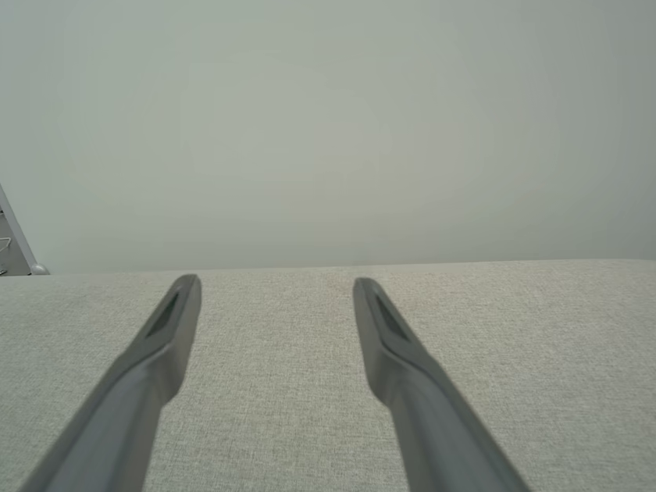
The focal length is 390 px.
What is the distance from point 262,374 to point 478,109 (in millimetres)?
422

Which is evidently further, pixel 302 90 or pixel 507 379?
pixel 302 90

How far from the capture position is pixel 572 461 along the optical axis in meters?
0.224

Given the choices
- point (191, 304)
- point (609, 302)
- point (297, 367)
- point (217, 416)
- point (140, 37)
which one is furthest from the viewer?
point (140, 37)

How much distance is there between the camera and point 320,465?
8.30 inches

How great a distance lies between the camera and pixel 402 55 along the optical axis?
48.9 centimetres

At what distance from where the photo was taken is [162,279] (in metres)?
0.414

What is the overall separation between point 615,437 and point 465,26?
42.9 centimetres

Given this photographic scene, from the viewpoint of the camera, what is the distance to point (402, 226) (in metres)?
0.592

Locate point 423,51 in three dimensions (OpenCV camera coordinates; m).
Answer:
(0.112, -0.232, 0.485)

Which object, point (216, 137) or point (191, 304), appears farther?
point (216, 137)

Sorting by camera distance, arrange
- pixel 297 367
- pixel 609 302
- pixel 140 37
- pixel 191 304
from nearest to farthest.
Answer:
pixel 191 304 → pixel 297 367 → pixel 609 302 → pixel 140 37

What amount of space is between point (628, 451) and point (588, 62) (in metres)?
0.423

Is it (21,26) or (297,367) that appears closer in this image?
(297,367)

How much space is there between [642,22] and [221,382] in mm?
564

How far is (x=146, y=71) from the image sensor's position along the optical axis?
0.519 meters

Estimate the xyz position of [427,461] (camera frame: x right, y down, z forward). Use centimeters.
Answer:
(1.6, 3.6, 6.6)

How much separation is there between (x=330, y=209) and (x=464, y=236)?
0.194 m

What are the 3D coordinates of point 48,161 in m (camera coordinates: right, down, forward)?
(-0.486, -0.150, 0.600)

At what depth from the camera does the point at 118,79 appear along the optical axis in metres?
0.527

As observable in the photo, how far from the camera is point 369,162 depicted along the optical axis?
55.4 cm

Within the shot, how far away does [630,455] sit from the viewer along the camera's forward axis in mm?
228

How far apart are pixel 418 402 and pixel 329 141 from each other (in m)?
0.502
